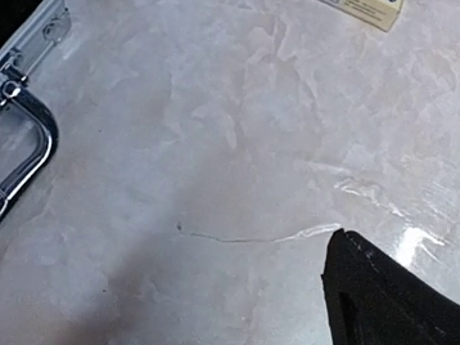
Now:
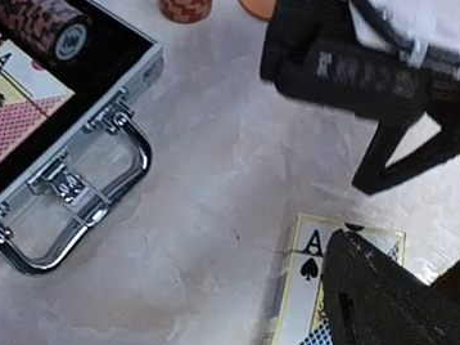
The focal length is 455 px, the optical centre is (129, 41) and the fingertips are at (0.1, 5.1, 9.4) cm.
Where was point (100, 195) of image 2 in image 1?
out of view
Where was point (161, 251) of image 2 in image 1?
[82, 253]
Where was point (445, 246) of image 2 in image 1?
[449, 208]
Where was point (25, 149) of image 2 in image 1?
out of view
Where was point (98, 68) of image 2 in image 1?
out of view
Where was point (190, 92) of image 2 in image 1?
[107, 47]
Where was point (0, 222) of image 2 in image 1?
out of view
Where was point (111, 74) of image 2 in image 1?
out of view
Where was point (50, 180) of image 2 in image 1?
out of view
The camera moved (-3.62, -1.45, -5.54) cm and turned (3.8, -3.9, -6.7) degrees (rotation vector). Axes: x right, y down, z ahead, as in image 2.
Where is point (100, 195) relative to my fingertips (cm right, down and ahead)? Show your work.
In image 1: out of view, so can't triangulate
Depth ≈ 23.5 cm
Right of the camera ≈ -1.5 cm
Down from the camera ≈ 8.2 cm
From the fingertips = (right, down, depth) - fingertips = (-1.5, 8.2, 23.5) - (0.1, 5.1, 9.4) = (-1.6, 3.1, 14.1) cm
Between the fingers? no
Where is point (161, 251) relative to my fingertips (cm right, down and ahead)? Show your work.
In image 1: (82, 253)
Lens distortion: too large to triangulate
Depth ≈ 22.8 cm
Right of the camera ≈ 1.7 cm
Down from the camera ≈ 11.3 cm
From the fingertips = (right, down, depth) - fingertips = (1.7, 11.3, 22.8) - (0.1, 5.1, 9.4) = (1.6, 6.2, 13.4) cm
Between the fingers? no
